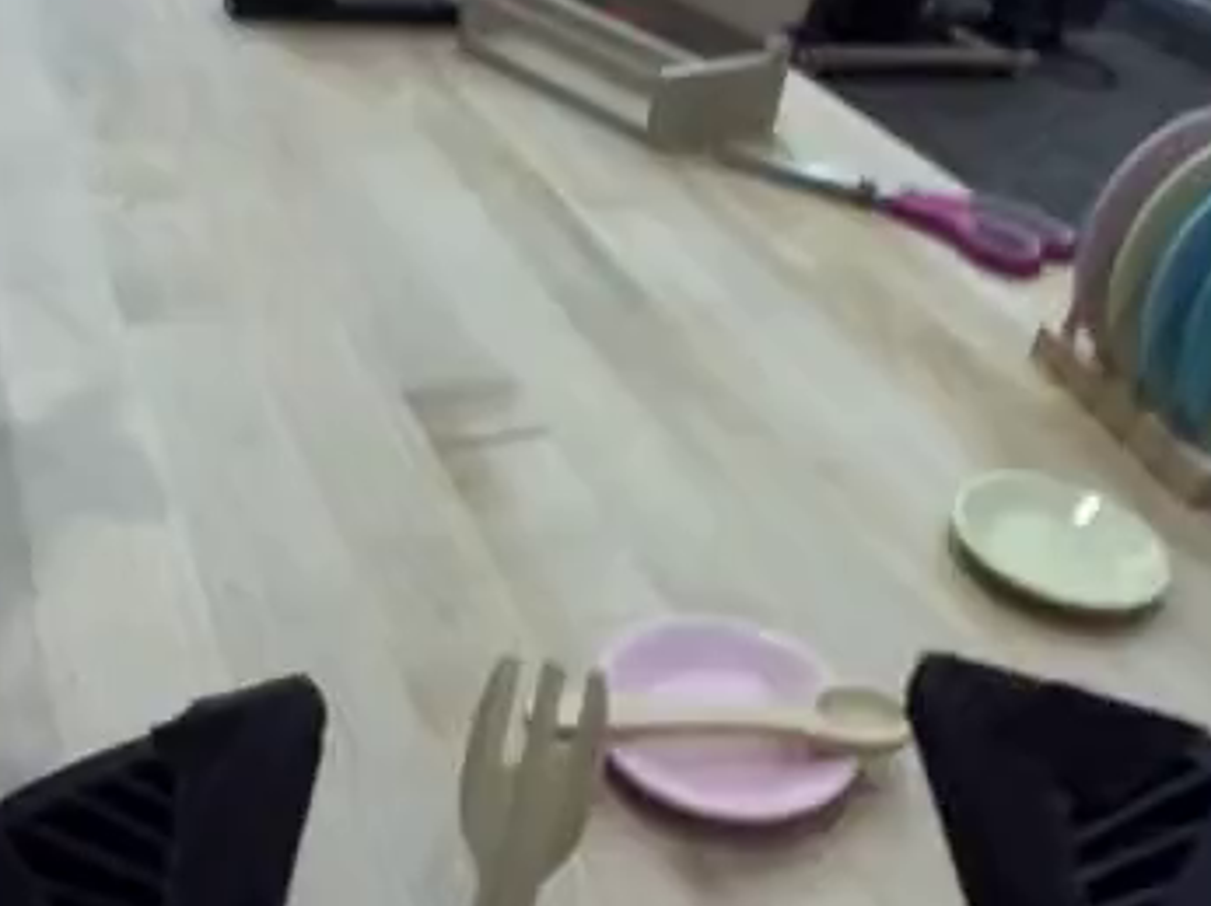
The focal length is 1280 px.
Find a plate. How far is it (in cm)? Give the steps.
Location: (1055, 536)
Edges: (952, 509), (1169, 578)
Apparent span = √((1169 − 952)² + (578 − 509)²) = 228 px
Real span ≈ 7.8 cm
Distance = focal length × real span / apparent span = 1280 × 7.8 / 228 = 43.8 cm
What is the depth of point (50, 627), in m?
0.36
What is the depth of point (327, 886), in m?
0.31
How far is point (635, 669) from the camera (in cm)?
37.5
